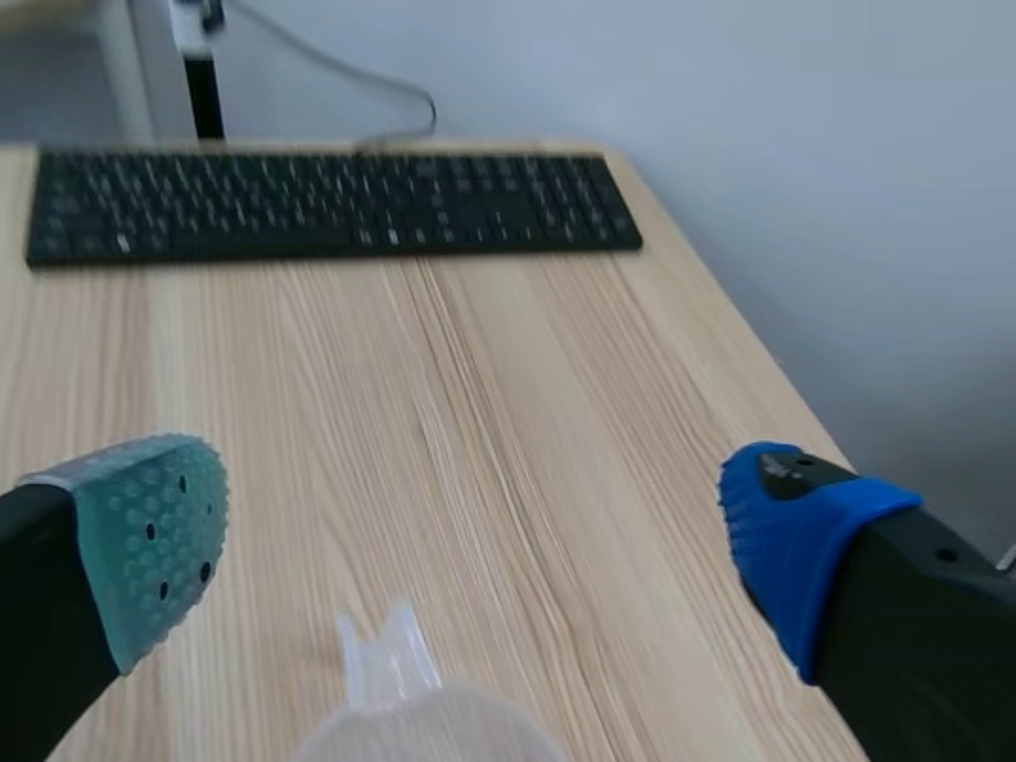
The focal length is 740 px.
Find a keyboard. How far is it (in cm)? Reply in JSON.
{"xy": [326, 199], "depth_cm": 51.9}
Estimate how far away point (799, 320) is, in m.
0.706
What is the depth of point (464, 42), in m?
0.653
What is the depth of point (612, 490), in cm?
41.8
